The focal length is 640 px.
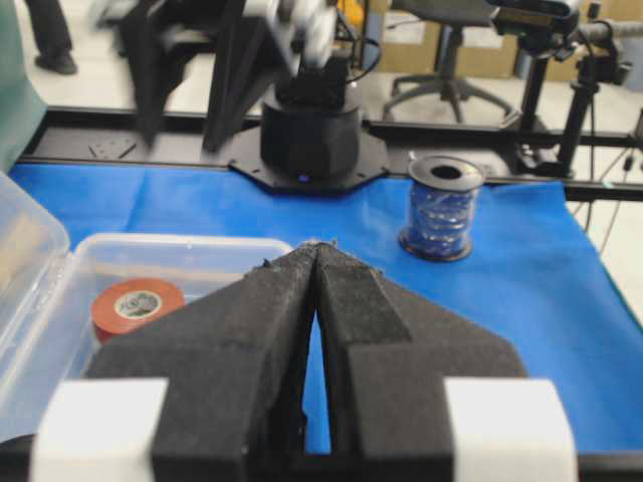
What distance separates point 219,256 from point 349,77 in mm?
283

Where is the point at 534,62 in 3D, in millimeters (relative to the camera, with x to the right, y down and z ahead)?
(301, -233, 853)

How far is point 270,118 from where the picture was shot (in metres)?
0.712

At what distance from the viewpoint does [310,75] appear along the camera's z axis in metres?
0.672

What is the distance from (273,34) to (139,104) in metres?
0.076

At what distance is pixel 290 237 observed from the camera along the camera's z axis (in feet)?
2.083

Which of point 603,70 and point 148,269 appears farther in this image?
point 603,70

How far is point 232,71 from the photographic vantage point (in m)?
0.311

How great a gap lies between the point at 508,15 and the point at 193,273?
451 millimetres

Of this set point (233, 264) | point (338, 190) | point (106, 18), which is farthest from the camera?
point (338, 190)

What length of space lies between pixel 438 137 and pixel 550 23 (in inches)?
9.24

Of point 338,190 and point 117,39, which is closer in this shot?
point 117,39

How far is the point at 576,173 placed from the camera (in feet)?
2.777

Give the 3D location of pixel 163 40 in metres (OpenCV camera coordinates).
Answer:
(-0.076, -0.102, 0.331)

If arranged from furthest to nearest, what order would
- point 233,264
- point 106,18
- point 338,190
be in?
point 338,190, point 233,264, point 106,18

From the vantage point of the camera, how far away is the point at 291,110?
2.268ft

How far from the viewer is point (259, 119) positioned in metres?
0.858

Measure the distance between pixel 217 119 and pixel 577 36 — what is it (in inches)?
22.90

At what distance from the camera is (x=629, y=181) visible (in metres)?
0.862

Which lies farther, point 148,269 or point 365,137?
point 365,137

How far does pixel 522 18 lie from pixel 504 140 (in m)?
0.234

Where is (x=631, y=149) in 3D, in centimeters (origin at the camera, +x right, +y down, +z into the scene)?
(48.8, -13.3, 96.7)

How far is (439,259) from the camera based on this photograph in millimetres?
614
